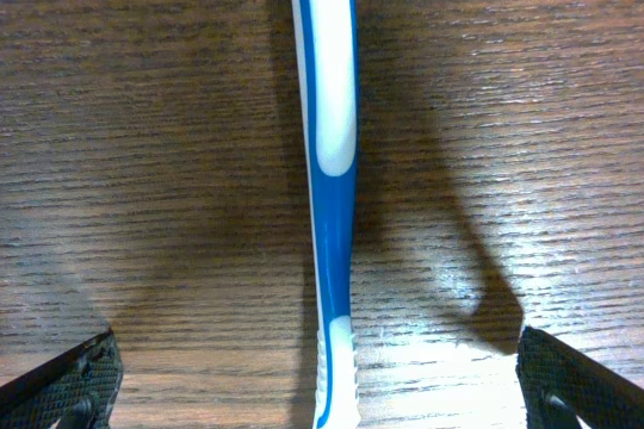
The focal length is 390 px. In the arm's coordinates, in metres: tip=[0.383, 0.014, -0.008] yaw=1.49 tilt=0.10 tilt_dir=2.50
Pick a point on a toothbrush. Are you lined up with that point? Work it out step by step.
Toothbrush: pixel (323, 17)
Where the gripper would land: (303, 345)
Gap right in the picture ≈ 0.003 m
Gap up in the picture ≈ 0.073 m
Picture right, in the arm's axes = (cos(yaw), sin(yaw)) = (cos(1.49), sin(1.49)) = (0.081, 0.997)
Picture up, in the arm's axes = (-sin(yaw), cos(yaw)) = (-0.997, 0.081)
Move = gap right · picture right + gap up · picture up = 0.003 · (0.081, 0.997) + 0.073 · (-0.997, 0.081) = (-0.073, 0.009) m
Goal = tip + move = (0.383, 0.014) + (-0.073, 0.009) = (0.310, 0.023) m
Length of the move = √((-0.073)² + 0.009²) = 0.074 m
Lined up (within 0.02 m)? 0.074 ≥ 0.02, so no
